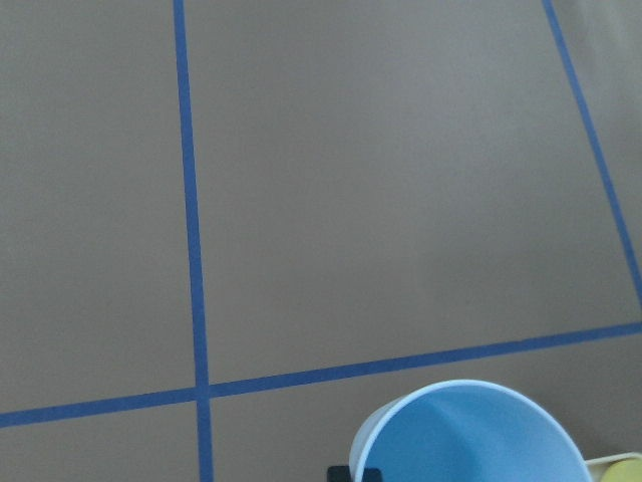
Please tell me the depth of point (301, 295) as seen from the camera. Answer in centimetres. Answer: Approximately 38.6 cm.
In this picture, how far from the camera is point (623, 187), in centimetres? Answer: Approximately 45.8 cm.
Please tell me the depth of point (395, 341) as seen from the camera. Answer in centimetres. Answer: Approximately 38.5 cm.
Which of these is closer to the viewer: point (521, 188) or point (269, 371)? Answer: Point (269, 371).
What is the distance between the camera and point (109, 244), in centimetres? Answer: Approximately 37.8 cm.
